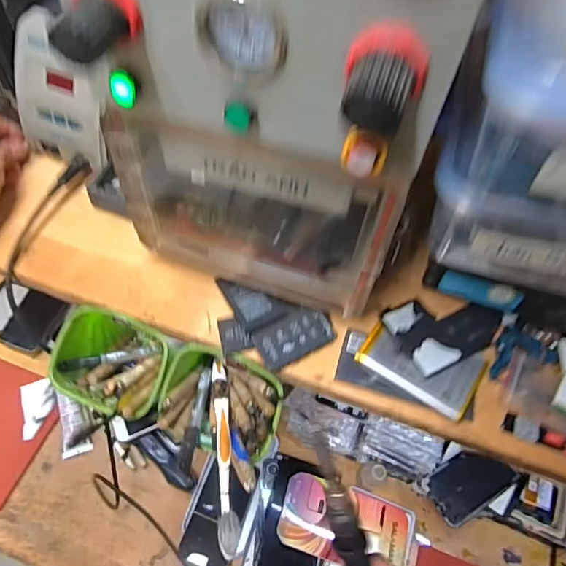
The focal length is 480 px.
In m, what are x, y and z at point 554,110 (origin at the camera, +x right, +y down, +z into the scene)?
(0.120, -0.077, 0.218)

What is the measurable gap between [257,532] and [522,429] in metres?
0.422

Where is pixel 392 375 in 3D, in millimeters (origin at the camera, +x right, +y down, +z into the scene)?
(86, 73, 391)

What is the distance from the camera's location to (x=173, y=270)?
446 millimetres

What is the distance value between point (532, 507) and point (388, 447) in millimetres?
209

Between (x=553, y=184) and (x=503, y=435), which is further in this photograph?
(x=503, y=435)

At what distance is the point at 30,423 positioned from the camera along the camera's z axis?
712 mm

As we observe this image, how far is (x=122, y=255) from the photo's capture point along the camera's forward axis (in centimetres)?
45.5

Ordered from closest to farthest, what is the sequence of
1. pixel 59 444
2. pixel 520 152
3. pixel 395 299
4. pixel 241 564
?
pixel 520 152, pixel 395 299, pixel 241 564, pixel 59 444

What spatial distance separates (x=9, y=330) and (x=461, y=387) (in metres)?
0.734

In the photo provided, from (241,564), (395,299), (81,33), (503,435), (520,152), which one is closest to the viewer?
(81,33)

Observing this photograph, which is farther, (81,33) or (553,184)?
(553,184)

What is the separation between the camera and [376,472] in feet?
2.124

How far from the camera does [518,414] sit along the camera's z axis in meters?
0.384

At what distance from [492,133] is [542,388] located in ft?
0.789

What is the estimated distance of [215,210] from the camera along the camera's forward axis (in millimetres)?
553

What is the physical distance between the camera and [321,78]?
0.232 meters

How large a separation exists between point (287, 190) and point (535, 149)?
0.153 metres

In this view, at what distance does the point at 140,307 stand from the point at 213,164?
158 millimetres

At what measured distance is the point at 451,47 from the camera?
0.208 m

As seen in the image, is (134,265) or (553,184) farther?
(134,265)

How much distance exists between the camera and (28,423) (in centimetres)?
71.3

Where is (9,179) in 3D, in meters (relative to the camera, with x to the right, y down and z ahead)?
(-0.284, -0.108, 0.482)
